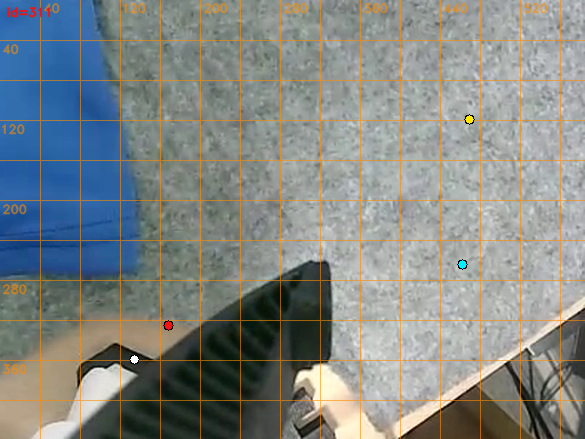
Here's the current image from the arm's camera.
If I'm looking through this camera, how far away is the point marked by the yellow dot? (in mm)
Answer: about 244 millimetres
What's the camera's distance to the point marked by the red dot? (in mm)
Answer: about 240 millimetres
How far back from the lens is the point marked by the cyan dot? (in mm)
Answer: about 251 millimetres
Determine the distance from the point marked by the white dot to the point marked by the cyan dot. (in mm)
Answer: about 121 millimetres
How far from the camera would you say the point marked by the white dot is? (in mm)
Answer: about 242 millimetres
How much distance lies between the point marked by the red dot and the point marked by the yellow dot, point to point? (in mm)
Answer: about 130 millimetres
